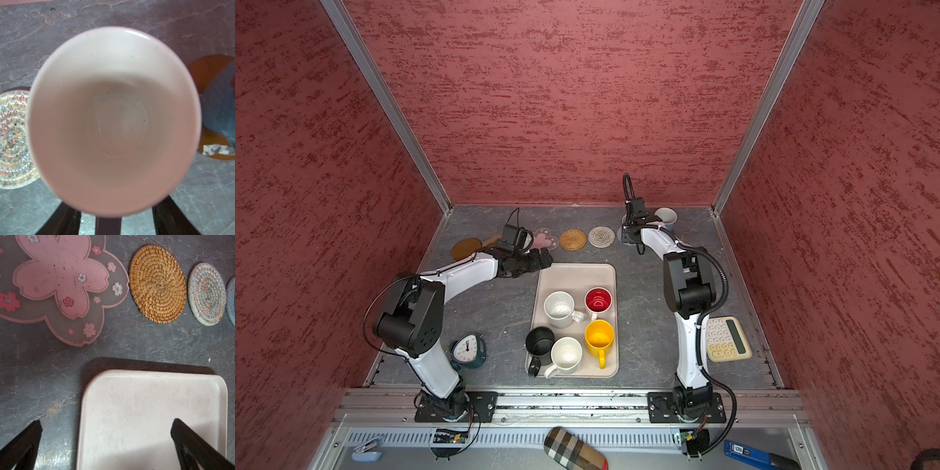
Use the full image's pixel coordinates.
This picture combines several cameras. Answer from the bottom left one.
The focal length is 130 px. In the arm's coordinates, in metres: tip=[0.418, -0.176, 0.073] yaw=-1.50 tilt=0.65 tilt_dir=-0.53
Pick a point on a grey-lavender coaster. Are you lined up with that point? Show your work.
Grey-lavender coaster: at (232, 304)
Where the gripper would land if it went straight down: (86, 405)
Gap right in the image ≈ 0.305 m
Gap up in the image ≈ 0.151 m
Image right, in the arm's axes = (cos(yaw), sin(yaw)) = (cos(-1.50), sin(-1.50)) = (0.071, -0.997)
Image up, in the arm's axes = (-sin(yaw), cos(yaw)) = (0.997, 0.071)
Move = gap right · image right + gap up · image up = 0.305 · (0.071, -0.997) + 0.151 · (0.997, 0.071) = (0.172, -0.293) m
Goal = tip + move = (0.418, -0.176) + (0.172, -0.293) = (0.590, -0.469) m
Length of the move = √(0.172² + (-0.293)²) = 0.340 m
Lined up (within 0.02 m)? 0.340 ≥ 0.02, so no
